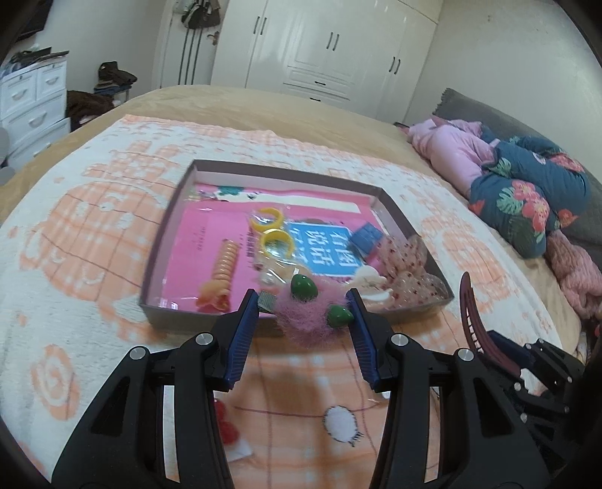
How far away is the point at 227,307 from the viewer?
18.2 cm

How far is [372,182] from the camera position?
1.501 ft

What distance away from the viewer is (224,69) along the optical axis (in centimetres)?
188.4

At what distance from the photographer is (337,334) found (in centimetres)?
10.3

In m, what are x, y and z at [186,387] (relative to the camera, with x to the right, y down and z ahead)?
(-0.032, 0.042, 0.050)

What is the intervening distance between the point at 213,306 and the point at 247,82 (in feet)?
8.563

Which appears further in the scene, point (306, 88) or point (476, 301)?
point (306, 88)

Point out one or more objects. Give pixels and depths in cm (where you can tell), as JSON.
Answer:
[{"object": "patterned blanket", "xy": [75, 211]}, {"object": "shallow cardboard box", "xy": [169, 241], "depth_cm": 20.4}, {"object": "pink booklet", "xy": [196, 241], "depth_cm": 22.9}, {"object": "orange spiral hair tie", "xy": [222, 267]}, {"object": "pale spotted fabric scrunchie", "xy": [405, 256], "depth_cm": 26.1}, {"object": "dark blue clip", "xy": [365, 235], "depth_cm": 27.4}]

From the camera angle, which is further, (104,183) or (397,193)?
(397,193)

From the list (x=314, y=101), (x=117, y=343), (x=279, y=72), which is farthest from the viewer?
(x=279, y=72)

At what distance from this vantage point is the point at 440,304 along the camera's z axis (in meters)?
0.209

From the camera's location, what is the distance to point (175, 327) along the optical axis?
5.73 inches

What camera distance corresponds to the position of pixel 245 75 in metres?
1.989

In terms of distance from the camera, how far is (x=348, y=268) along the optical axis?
0.260 m

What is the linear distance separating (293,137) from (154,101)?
65.2 centimetres

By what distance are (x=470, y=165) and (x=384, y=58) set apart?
7.374 ft

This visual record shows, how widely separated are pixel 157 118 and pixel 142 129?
100 millimetres

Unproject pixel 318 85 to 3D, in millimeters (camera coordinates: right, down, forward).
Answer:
(203, -1717, 2170)
